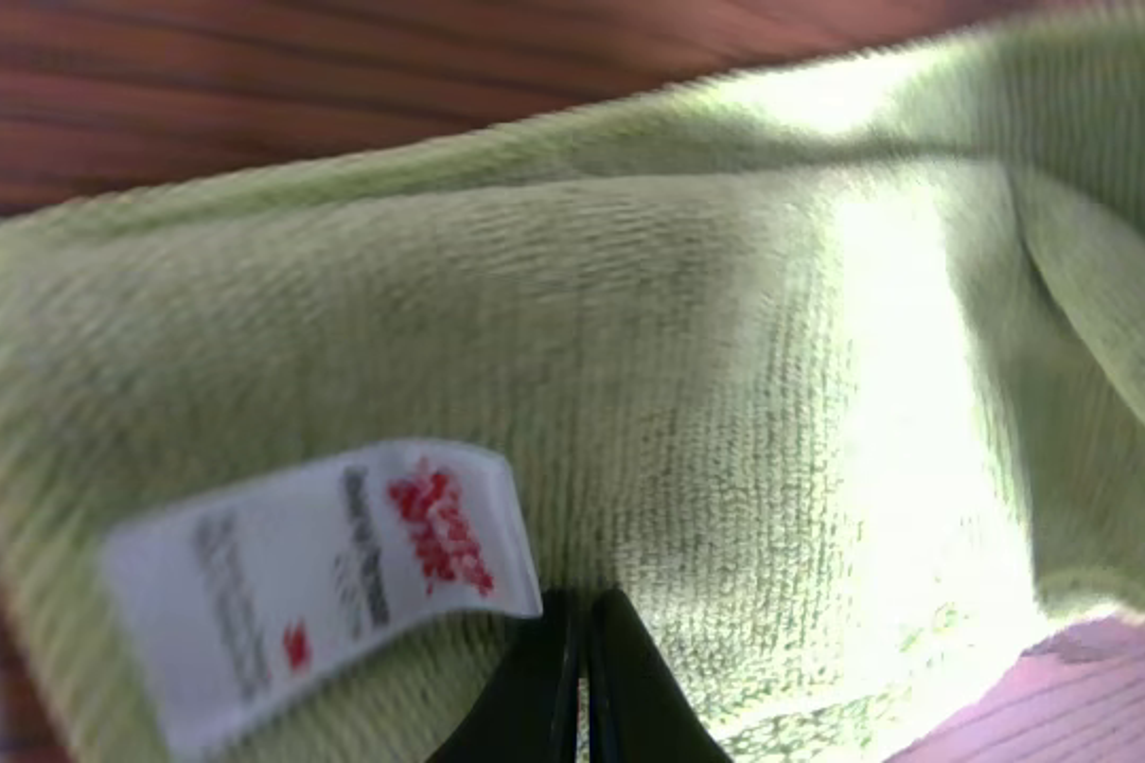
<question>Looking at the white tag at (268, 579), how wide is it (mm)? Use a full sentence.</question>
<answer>The width across the white tag at (268, 579) works out to 26 mm.</answer>
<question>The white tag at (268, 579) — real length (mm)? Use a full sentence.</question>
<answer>Taking its longest dimension, the white tag at (268, 579) measures about 47 mm.</answer>
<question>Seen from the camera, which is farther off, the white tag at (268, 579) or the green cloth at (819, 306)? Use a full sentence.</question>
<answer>From the camera's viewpoint, the farther of the white tag at (268, 579) and the green cloth at (819, 306) is the green cloth.</answer>
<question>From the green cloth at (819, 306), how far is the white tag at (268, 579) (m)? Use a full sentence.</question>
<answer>A string stretched from the green cloth at (819, 306) to the white tag at (268, 579) would measure 0.087 m.</answer>
